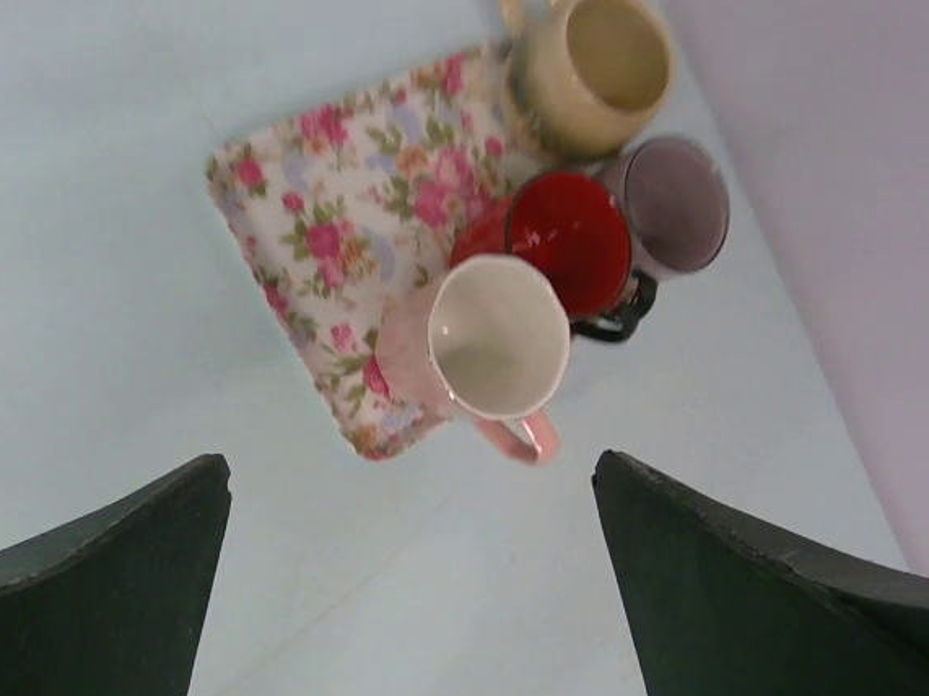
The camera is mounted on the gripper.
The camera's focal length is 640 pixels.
Question: False or true: from the camera, it is false that the pink mug at (471, 348) is right of the greyish-mauve cup at (666, 182)?
Answer: True.

Question: Pick the item nearer the photo's left edge: the pink mug at (471, 348) or the greyish-mauve cup at (666, 182)?
Answer: The pink mug.

